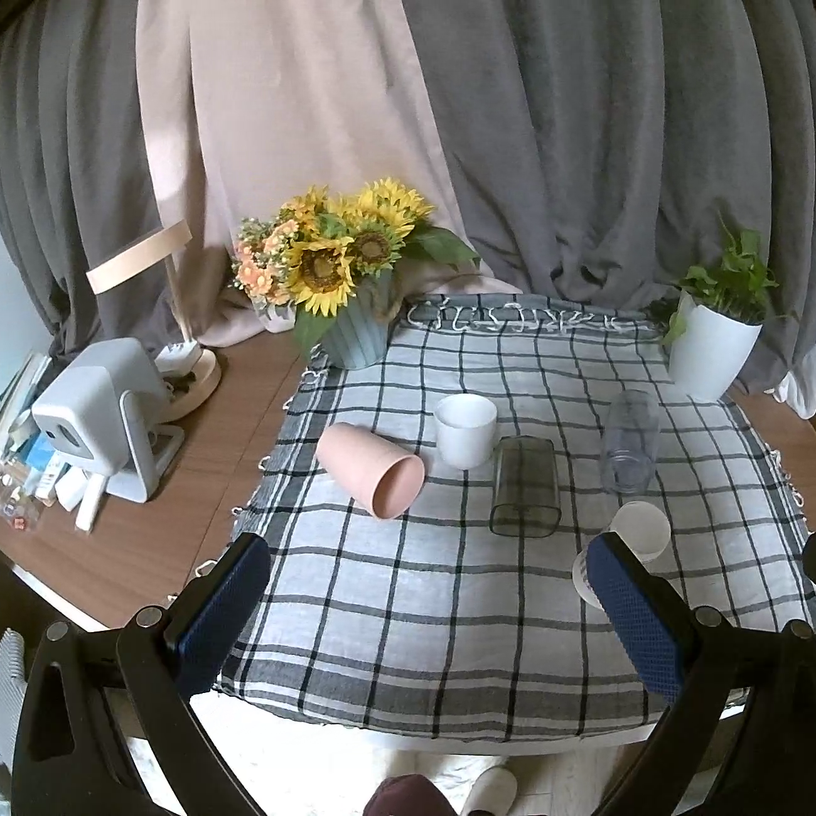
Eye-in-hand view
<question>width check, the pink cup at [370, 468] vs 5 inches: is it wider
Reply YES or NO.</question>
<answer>NO</answer>
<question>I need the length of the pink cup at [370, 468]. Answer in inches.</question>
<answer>It measures roughly 4.8 inches.</answer>
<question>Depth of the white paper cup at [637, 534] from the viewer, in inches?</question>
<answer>About 10.3 inches.</answer>
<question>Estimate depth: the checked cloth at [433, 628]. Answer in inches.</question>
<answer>It's 12.2 inches away.</answer>
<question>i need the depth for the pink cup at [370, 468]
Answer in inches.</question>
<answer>The camera is 14.2 inches from the pink cup at [370, 468].</answer>
